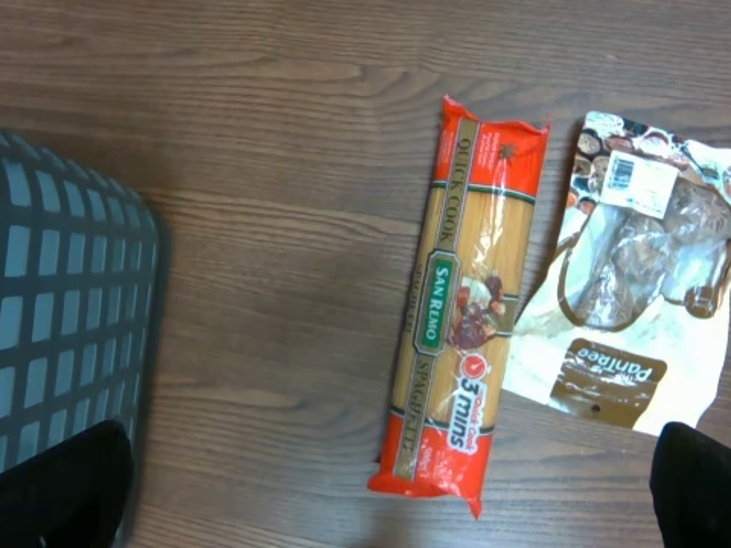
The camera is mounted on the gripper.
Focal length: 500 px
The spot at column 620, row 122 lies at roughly 0.37 metres from the camera.
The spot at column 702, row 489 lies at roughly 0.08 metres from the camera.
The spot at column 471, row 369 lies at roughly 0.37 metres from the camera.
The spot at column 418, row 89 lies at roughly 0.41 metres from the camera.
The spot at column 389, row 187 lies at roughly 0.41 metres from the camera.
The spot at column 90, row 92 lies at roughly 0.45 metres from the camera.
